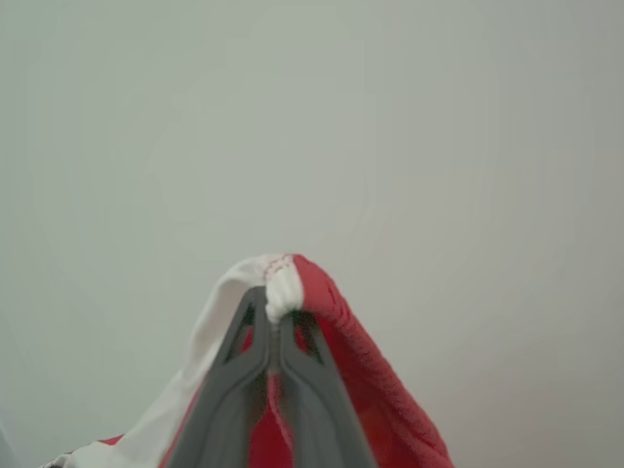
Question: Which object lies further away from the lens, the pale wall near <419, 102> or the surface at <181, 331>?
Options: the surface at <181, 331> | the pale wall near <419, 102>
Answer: the surface at <181, 331>

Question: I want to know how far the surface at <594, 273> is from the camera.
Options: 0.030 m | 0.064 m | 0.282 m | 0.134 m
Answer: 0.282 m

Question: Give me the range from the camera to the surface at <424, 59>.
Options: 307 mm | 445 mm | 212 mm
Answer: 307 mm

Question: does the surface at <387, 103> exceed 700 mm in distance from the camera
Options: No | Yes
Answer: No

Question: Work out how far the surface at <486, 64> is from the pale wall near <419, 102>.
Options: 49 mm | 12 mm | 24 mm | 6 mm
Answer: 49 mm

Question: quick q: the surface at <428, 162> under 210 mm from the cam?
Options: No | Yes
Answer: No

